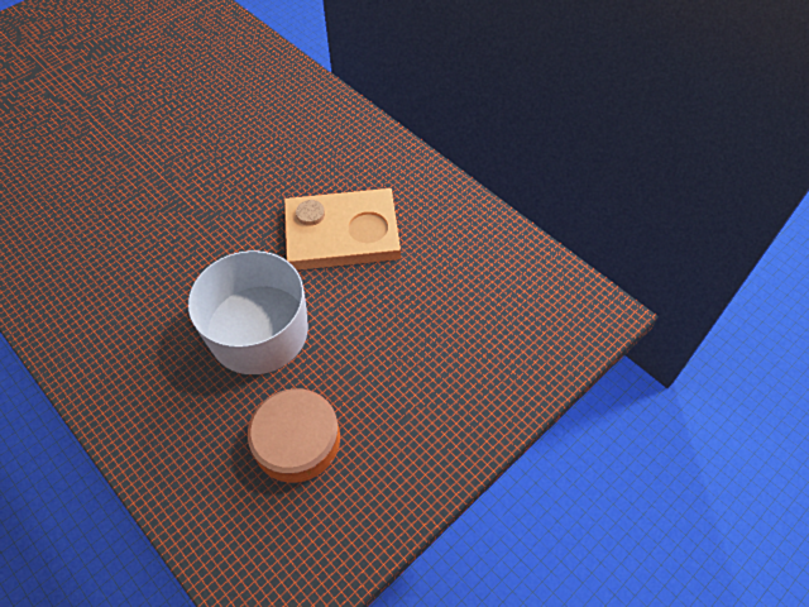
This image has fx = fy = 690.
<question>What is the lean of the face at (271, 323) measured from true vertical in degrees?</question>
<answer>90</answer>
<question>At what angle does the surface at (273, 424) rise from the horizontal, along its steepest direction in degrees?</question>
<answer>0</answer>
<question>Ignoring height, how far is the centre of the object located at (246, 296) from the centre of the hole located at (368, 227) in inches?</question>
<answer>6.8</answer>
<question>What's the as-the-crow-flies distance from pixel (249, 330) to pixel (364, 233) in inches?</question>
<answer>6.9</answer>
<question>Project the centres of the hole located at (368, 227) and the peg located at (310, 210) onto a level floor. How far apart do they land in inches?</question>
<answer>2.8</answer>
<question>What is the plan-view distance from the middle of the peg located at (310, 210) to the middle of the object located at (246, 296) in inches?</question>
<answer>6.1</answer>
